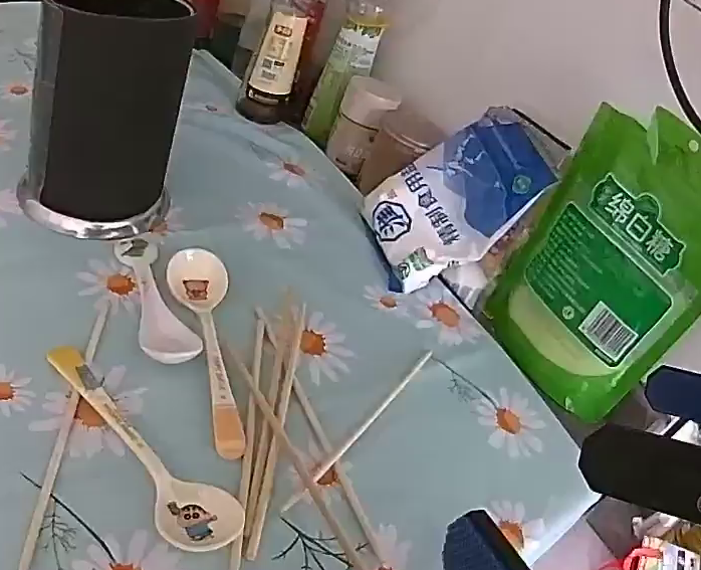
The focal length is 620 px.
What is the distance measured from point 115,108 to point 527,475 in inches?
14.44

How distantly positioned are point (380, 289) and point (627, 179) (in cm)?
21.5

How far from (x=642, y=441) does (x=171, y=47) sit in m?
0.340

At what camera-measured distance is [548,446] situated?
0.436m

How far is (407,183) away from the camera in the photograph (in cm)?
53.0

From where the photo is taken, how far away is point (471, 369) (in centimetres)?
46.4

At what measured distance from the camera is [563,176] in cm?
46.9

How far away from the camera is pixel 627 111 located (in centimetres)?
45.2

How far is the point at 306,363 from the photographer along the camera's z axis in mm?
403

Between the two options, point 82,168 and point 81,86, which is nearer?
point 81,86

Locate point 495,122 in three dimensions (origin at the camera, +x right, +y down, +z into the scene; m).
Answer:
(0.133, -0.143, 0.528)

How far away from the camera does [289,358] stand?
394 mm

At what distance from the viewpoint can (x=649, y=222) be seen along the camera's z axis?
0.422 m

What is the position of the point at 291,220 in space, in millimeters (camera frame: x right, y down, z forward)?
(-49, -54, 521)

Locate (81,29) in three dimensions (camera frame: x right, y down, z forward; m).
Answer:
(-0.152, -0.159, 0.327)

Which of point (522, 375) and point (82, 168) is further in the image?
point (522, 375)

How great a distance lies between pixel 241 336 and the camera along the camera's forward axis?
1.310 feet

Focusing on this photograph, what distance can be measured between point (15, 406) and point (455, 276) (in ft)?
1.196

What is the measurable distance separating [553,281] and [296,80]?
1.126 ft

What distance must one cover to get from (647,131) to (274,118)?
0.389 meters

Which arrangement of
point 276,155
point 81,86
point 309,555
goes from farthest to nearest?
point 276,155 → point 81,86 → point 309,555

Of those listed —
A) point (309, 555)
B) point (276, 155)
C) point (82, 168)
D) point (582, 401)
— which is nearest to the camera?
point (309, 555)
